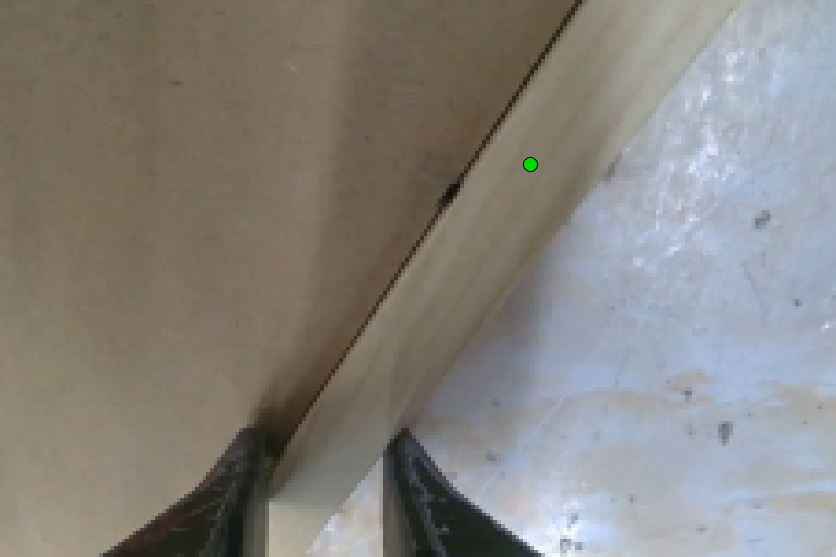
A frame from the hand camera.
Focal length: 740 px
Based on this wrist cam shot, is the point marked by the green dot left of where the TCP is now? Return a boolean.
False

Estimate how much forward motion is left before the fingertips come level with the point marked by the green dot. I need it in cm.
0.9 cm

